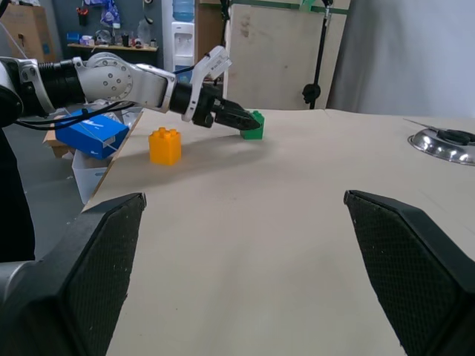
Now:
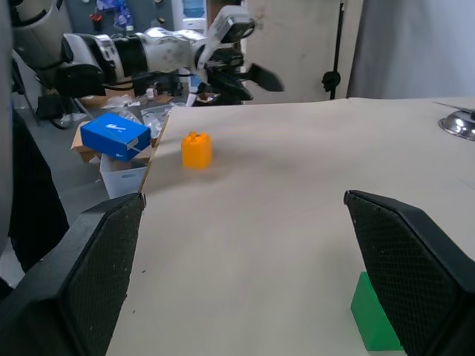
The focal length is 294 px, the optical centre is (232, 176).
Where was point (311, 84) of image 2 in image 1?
[291, 96]
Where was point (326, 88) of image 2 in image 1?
[306, 100]
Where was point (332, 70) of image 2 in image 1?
[312, 82]
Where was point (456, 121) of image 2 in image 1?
[424, 138]
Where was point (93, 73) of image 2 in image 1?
moved
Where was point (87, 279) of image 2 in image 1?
on the gripper
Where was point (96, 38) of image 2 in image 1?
moved
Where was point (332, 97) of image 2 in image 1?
[310, 108]
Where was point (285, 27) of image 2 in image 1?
[269, 36]
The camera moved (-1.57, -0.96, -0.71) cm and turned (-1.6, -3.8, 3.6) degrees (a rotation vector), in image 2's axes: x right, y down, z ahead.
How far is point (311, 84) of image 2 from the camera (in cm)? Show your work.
Same point in image 1: (291, 96)
Lens distortion: small
Without the rotation = (291, 96) rotated by (1.6, 3.8, -3.6) degrees = (307, 82)
Disparity in x = 307 - 311 = -4 px, too small to triangulate
Estimated depth ≈ 100.4 cm
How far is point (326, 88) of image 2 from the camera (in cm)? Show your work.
Same point in image 1: (306, 100)
Lens distortion: small
Without the rotation = (306, 100) rotated by (1.6, 3.8, -3.6) degrees = (322, 84)
Disparity in x = 322 - 326 = -4 px, too small to triangulate
Estimated depth ≈ 98.2 cm
